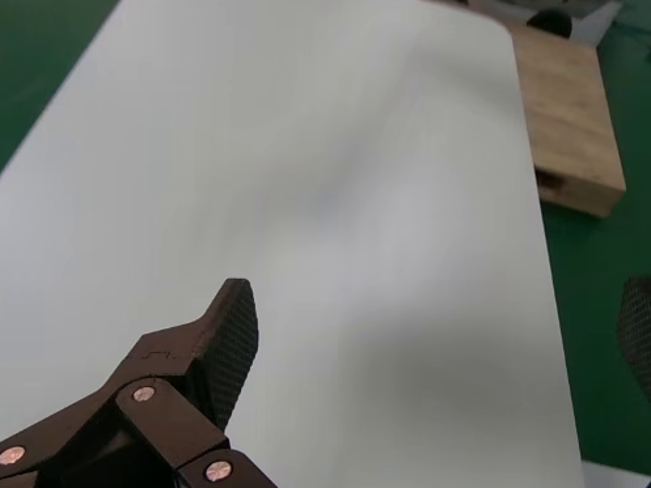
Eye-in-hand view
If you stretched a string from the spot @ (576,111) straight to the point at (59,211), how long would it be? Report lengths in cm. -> 139.4cm
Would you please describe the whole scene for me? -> A large white board or sheet with a rounded corner fills most of the view, lying over a green surface. A light wooden box-like object sits beside it at the upper right, and dark gripper fingers with textured pads reach in from the left and right edges. Nothing is held between the fingers.
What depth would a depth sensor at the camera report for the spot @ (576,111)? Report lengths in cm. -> 151.8cm
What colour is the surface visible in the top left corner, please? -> Dark green
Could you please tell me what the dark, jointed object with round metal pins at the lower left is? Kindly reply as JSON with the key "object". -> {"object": "gripper finger"}
